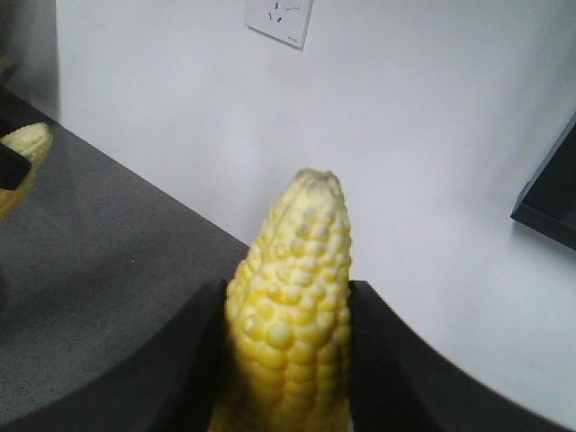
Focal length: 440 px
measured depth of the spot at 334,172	0.617 m
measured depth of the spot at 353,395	0.102 m
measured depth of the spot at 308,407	0.102 m
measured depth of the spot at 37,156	0.279 m
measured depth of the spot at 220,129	0.704 m
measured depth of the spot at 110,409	0.067 m
